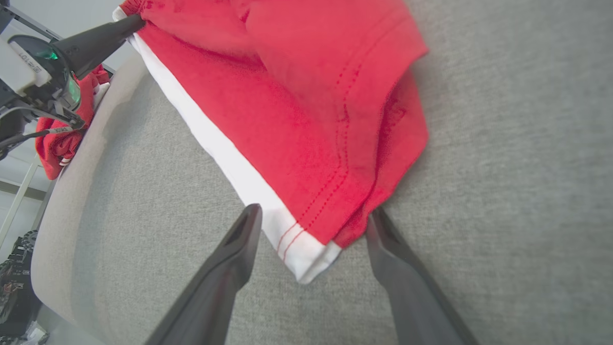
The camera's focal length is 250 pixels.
Question: Hey, which is nearer the camera, the surface at [438, 97] or the surface at [283, 171]?
Answer: the surface at [438, 97]

Question: which is deeper the surface at [60, 64] or the garment located at [300, 86]
Answer: the surface at [60, 64]

Question: Distance from the garment located at [300, 86] to the surface at [86, 249]?
Answer: 0.257 m

